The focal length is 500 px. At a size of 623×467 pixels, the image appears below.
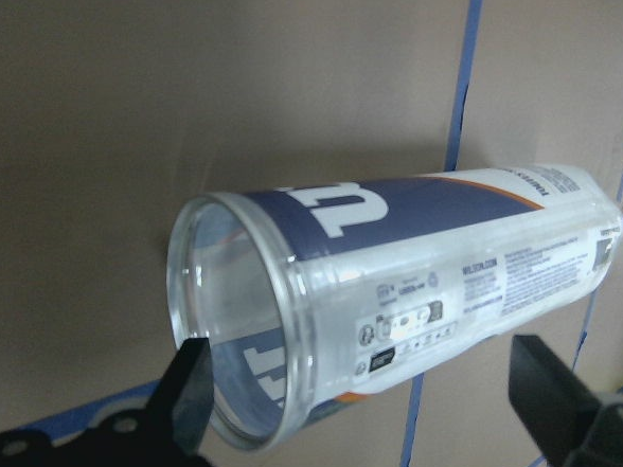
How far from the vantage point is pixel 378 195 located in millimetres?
161

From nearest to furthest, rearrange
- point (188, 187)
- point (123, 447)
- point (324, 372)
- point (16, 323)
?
point (123, 447) < point (324, 372) < point (16, 323) < point (188, 187)

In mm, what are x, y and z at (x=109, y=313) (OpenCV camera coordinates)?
(-67, 27, 167)

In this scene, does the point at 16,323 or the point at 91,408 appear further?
the point at 91,408

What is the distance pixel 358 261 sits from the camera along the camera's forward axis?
0.449 feet

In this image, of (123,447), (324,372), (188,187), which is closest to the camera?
(123,447)

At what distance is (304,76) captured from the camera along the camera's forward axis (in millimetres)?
186

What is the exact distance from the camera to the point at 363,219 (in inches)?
5.81

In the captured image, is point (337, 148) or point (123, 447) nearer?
point (123, 447)

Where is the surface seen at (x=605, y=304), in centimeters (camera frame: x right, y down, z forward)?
(28.6, 6.9, 47.5)

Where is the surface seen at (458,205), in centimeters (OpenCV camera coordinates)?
(5.2, -1.0, 17.4)

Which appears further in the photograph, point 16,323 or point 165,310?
point 165,310

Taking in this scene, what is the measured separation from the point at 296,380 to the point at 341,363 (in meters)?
0.014

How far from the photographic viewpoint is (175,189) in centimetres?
16.8

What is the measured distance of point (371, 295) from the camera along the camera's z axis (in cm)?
13.6

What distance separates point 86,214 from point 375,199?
0.090 metres

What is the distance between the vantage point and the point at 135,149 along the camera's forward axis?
15.6 cm

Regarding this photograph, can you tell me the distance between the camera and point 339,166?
21.1cm

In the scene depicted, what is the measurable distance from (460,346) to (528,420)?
43mm

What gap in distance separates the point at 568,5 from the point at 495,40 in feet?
0.236

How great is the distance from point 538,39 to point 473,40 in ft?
0.201

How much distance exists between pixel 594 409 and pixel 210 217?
0.377 ft

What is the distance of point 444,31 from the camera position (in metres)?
0.225
